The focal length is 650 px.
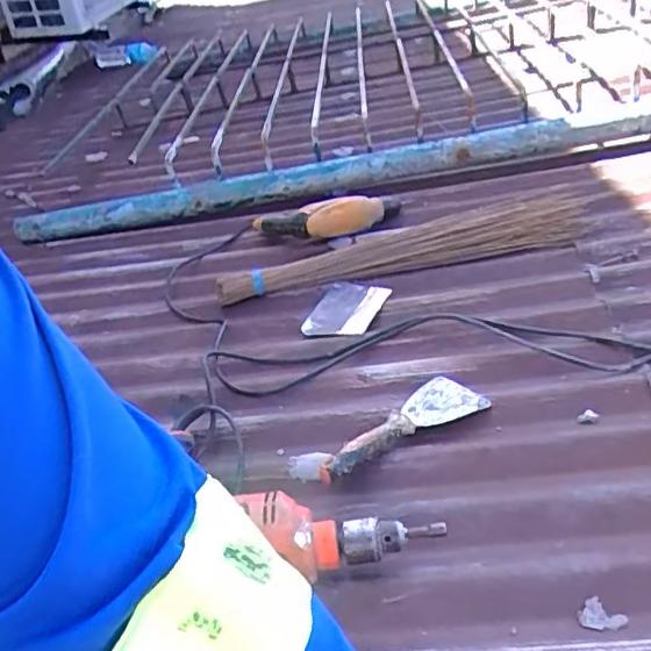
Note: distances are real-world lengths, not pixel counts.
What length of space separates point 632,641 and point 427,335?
465 mm

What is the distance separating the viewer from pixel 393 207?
126.0cm

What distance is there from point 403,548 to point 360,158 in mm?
906

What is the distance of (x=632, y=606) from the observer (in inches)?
21.13

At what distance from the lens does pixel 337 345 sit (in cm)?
90.8

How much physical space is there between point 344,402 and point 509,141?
2.610ft

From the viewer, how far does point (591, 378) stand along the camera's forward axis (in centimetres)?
76.8

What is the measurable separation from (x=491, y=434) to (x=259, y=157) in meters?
0.958

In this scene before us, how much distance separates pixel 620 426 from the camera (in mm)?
696

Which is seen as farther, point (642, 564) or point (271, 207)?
point (271, 207)

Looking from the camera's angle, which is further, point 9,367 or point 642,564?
point 642,564

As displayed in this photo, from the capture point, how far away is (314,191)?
1.370 m

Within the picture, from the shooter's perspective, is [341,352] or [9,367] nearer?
[9,367]

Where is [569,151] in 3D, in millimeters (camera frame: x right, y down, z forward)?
(493, -352, 1317)

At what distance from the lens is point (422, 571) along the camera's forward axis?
600 mm

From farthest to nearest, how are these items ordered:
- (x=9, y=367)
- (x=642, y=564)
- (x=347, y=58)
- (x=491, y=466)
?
(x=347, y=58) → (x=491, y=466) → (x=642, y=564) → (x=9, y=367)

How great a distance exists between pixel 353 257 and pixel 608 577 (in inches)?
26.02

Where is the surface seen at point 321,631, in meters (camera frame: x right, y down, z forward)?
(-0.001, 0.095, 0.202)

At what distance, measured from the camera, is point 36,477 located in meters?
0.170

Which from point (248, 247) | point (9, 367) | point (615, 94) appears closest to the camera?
point (9, 367)

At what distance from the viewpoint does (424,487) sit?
2.246 ft

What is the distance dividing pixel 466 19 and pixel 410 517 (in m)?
2.120

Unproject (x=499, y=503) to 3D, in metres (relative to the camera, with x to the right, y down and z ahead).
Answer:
(0.170, 0.175, 0.638)
